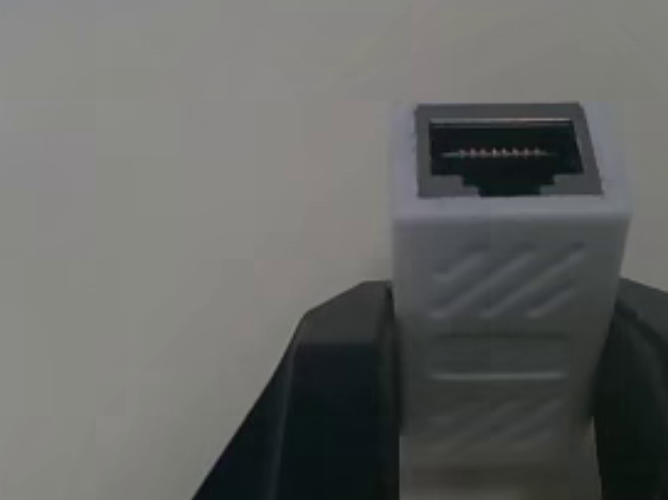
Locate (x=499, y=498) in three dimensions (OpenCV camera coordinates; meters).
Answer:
(0.017, 0.025, 0.098)

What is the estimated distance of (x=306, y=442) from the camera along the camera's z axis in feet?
0.225

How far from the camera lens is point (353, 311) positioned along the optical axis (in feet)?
0.279

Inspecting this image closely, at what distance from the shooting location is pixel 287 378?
0.074 metres

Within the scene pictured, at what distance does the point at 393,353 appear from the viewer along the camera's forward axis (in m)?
0.084

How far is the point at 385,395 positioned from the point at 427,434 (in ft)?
0.079

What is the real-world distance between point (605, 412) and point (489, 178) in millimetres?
24

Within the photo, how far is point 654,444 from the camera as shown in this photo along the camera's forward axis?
71 mm

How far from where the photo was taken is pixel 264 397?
0.074 m

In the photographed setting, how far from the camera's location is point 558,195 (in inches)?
3.12

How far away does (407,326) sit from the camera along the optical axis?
87mm

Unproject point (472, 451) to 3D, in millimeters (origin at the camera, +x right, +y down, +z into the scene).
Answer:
(14, 20, 96)

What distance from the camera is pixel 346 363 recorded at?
2.92 inches

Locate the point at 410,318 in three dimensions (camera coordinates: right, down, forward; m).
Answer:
(0.007, 0.006, 0.086)
